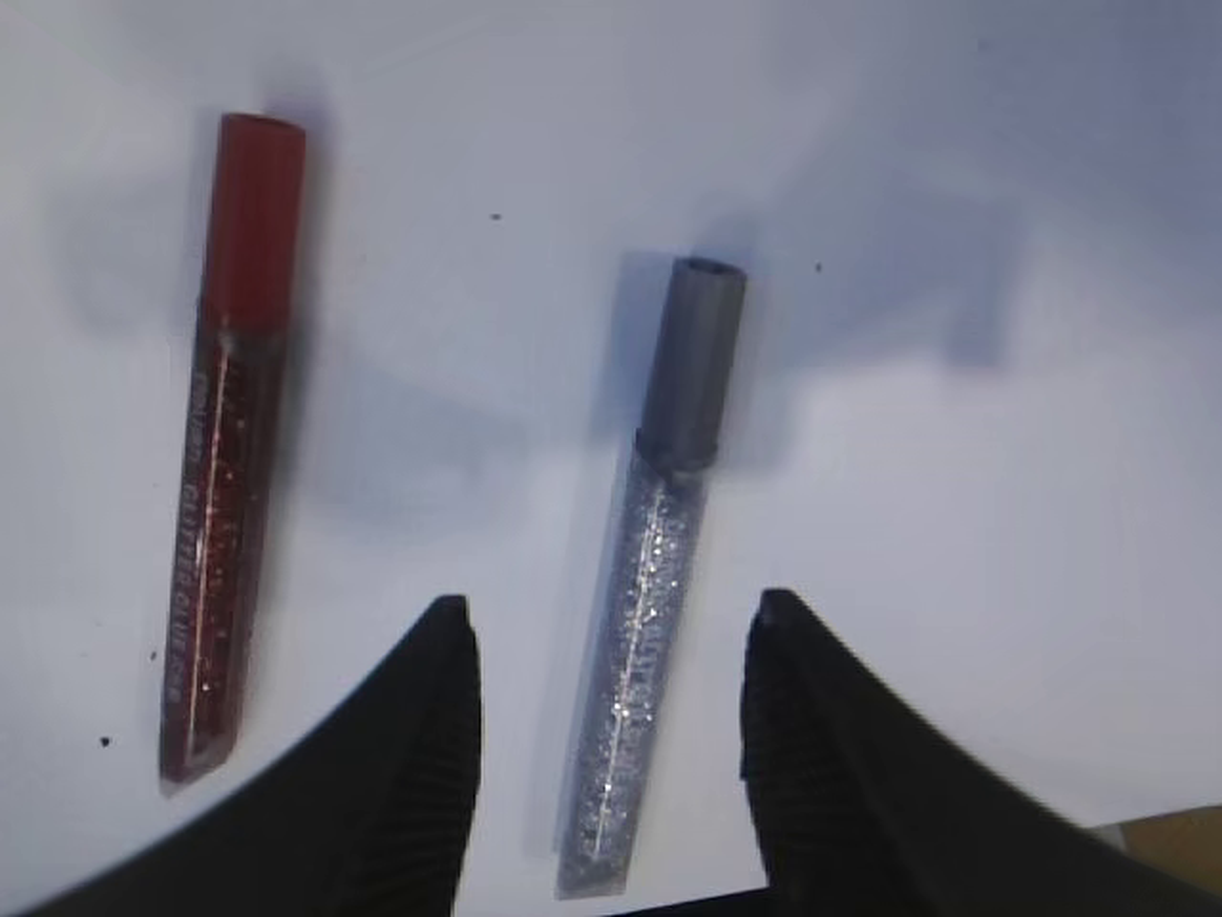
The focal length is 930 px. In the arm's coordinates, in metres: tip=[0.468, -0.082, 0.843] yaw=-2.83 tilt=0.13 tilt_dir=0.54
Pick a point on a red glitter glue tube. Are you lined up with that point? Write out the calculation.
Red glitter glue tube: pixel (231, 440)
Where the gripper would land: (631, 472)
Gap right in the image ~ -0.067 m
Gap up in the image ~ 0.003 m
Image right, in the arm's axes = (cos(yaw), sin(yaw)) = (cos(-2.83), sin(-2.83)) = (-0.952, -0.307)
Image up, in the arm's axes = (-sin(yaw), cos(yaw)) = (0.307, -0.952)
Move = gap right * image right + gap up * image up = -0.067 * (-0.952, -0.307) + 0.003 * (0.307, -0.952) = (0.065, 0.018) m
Goal = tip + move = (0.468, -0.082) + (0.065, 0.018) = (0.533, -0.064) m
Distance to move = sqrt(0.065**2 + 0.018**2) = 0.067 m
Lined up (within 0.02 m)? 0.067 >= 0.02, so no
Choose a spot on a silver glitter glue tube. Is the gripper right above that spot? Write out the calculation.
Silver glitter glue tube: pixel (653, 575)
Where the gripper would land: (631, 472)
Gap right in the image ~ 0.005 m
Gap up in the image ~ -0.018 m
Image right, in the arm's axes = (cos(yaw), sin(yaw)) = (cos(-2.83), sin(-2.83)) = (-0.952, -0.307)
Image up, in the arm's axes = (-sin(yaw), cos(yaw)) = (0.307, -0.952)
Move = gap right * image right + gap up * image up = 0.005 * (-0.952, -0.307) + (-0.018) * (0.307, -0.952) = (-0.010, 0.016) m
Goal = tip + move = (0.468, -0.082) + (-0.010, 0.016) = (0.458, -0.066) m
Distance to move = sqrt((-0.010)**2 + 0.016**2) = 0.019 m
Lined up (within 0.02 m)? 0.019 < 0.02, so yes
